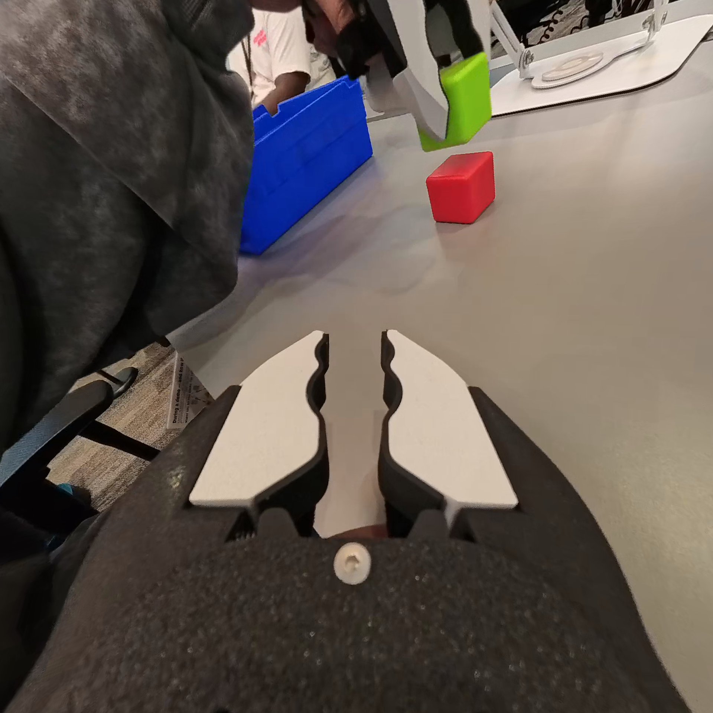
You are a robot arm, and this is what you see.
Question: Camera-to-point at <49, 104> range (centimeters)?
Answer: Close to 18.1 cm.

Question: Camera-to-point at <265, 131> range (centimeters)?
Answer: Close to 54.4 cm.

Question: Camera-to-point at <238, 464> range (centimeters)?
Answer: Close to 6.9 cm.

Question: Camera-to-point at <604, 334> range (centimeters)?
Answer: Close to 15.9 cm.

Question: Camera-to-point at <116, 400> range (centimeters)?
Answer: Close to 179.3 cm.

Question: Camera-to-point at <479, 103> range (centimeters)?
Answer: Close to 21.9 cm.

Question: Tell me how far it is between the point at <49, 104> and the point at <116, 400>. (Unit: centimeters)
Answer: Estimated: 208.5 cm.

